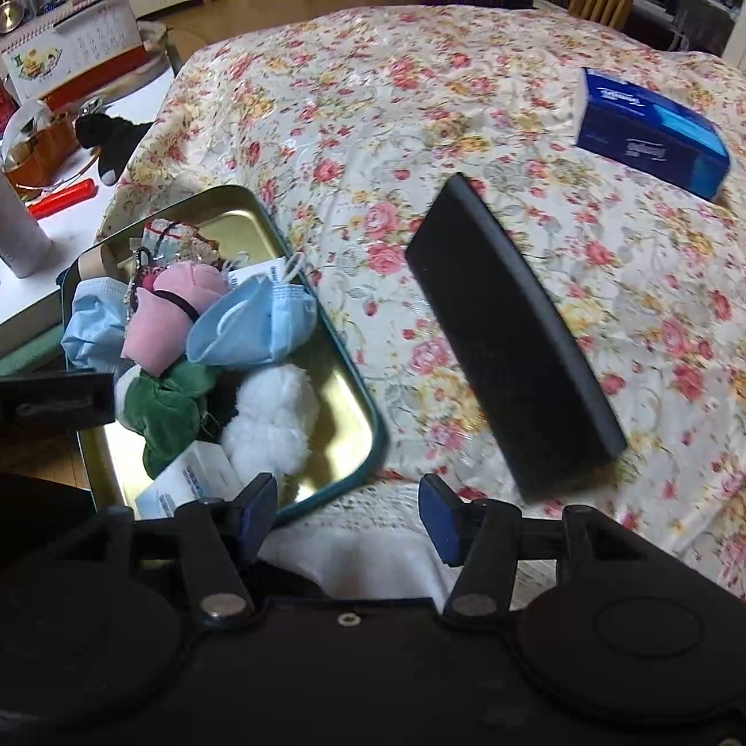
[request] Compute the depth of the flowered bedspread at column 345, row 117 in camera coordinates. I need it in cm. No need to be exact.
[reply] I'd estimate 32 cm.
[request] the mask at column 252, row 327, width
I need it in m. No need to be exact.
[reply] 0.07 m
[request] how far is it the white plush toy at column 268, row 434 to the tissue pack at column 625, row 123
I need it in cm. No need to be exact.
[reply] About 37 cm apart.
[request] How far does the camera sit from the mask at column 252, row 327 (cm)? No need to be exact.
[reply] Maybe 25 cm.
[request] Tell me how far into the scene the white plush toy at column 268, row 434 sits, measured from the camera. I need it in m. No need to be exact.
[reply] Estimated at 0.24 m.
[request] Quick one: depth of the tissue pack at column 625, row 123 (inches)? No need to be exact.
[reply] It's 10 in away.
